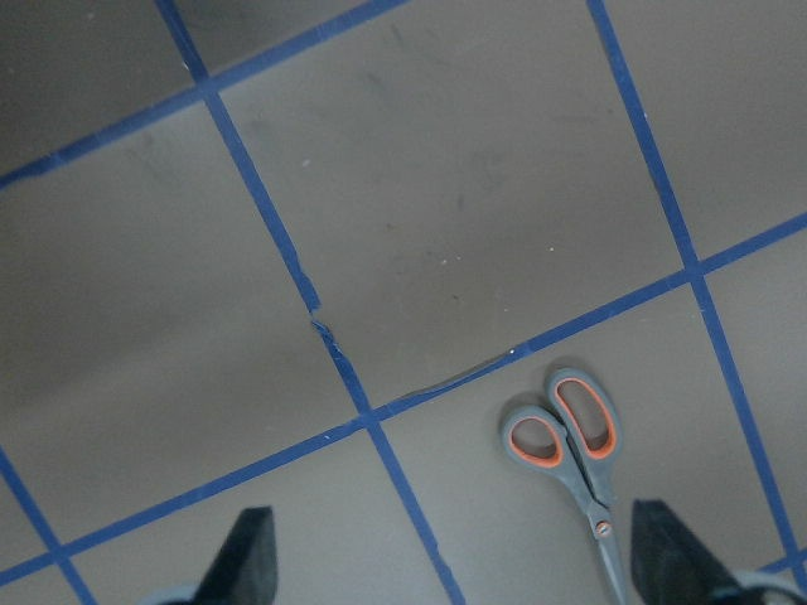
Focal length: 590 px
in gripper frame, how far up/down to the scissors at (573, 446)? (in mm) Go 66 mm down.
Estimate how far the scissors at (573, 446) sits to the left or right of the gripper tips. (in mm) My estimate is 101 mm right.
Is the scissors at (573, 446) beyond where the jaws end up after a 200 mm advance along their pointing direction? yes
